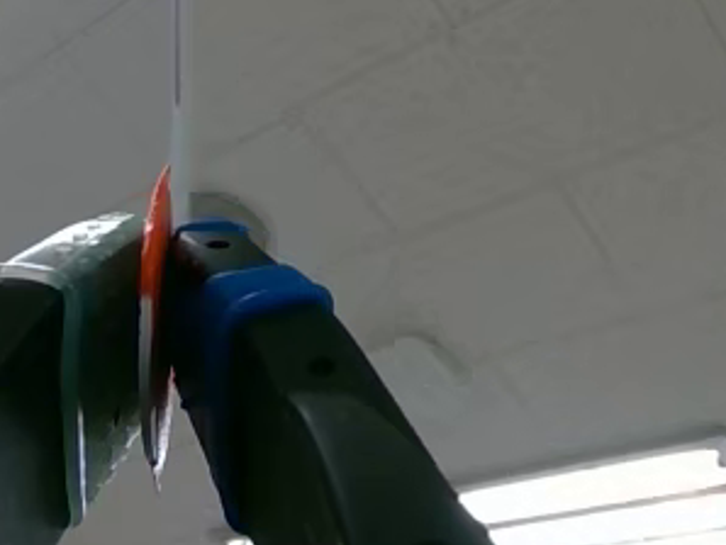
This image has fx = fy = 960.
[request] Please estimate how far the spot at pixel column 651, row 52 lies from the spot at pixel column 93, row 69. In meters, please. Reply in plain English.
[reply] Just about 0.80 metres.
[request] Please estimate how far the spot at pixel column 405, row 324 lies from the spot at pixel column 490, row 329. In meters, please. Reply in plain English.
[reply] Just about 0.14 metres.
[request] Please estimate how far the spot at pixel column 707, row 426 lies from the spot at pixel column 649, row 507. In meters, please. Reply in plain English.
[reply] Just about 0.27 metres.
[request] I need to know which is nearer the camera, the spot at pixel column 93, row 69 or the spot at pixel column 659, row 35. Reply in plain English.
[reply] The spot at pixel column 659, row 35, it seems.
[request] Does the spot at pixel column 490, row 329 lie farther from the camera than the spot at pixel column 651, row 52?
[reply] yes
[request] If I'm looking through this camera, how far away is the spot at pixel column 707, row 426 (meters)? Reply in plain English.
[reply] 1.64 metres, roughly.
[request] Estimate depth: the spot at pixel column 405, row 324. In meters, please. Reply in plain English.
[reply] Around 1.65 metres.
